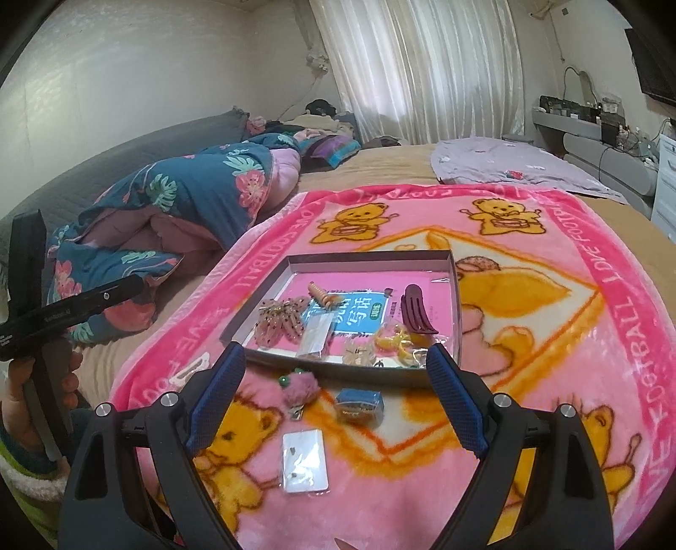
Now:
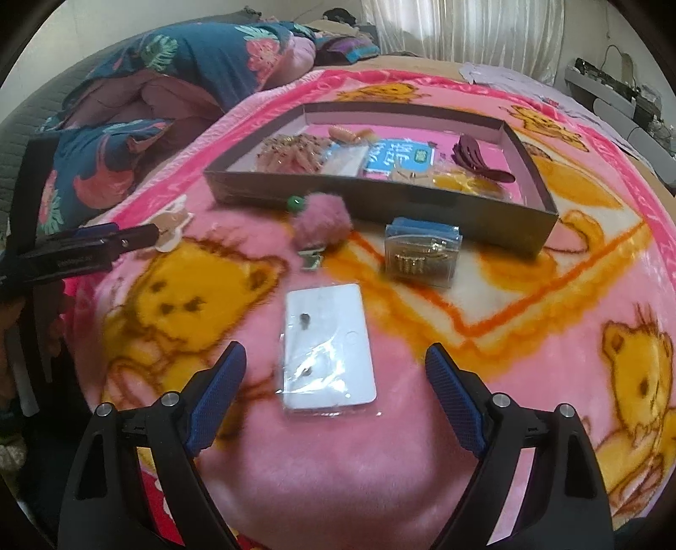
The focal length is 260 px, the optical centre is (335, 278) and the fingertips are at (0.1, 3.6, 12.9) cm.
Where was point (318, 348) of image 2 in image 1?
[299, 464]
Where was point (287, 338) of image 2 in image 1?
[284, 459]
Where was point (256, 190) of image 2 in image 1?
[257, 357]
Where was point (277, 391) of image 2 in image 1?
[280, 485]
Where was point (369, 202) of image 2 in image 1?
[332, 370]
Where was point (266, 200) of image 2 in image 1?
[265, 364]
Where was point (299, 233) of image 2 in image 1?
[287, 398]
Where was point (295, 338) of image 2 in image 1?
[288, 459]
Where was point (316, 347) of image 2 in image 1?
[298, 464]
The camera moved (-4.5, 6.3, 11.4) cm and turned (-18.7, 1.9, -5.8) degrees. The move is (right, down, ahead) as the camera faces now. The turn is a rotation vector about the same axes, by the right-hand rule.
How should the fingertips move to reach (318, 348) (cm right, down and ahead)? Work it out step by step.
Match in image 1: (299, 464)
Lens distortion: too large to triangulate
Depth by eye ≈ 11.7 cm
Right of the camera = (x - centre x) · depth / focal length = (318 - 335) · 11.7 / 260 = -0.8 cm
Down from the camera = (y - centre y) · depth / focal length = (348 - 278) · 11.7 / 260 = 3.1 cm
Offset = (right, down, depth) - fingertips = (-0.8, 3.1, 11.7) - (0.1, 3.6, 12.9) = (-0.9, -0.5, -1.2) cm
Between the fingers? yes
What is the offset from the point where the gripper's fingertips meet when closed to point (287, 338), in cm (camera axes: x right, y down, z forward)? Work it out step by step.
Match in image 1: (284, 459)
Lens distortion: too large to triangulate
Depth by eye ≈ 12.3 cm
Right of the camera = (x - centre x) · depth / focal length = (287 - 335) · 12.3 / 260 = -2.3 cm
Down from the camera = (y - centre y) · depth / focal length = (338 - 278) · 12.3 / 260 = 2.8 cm
Offset = (right, down, depth) - fingertips = (-2.3, 2.8, 12.3) - (0.1, 3.6, 12.9) = (-2.4, -0.8, -0.6) cm
Between the fingers? maybe
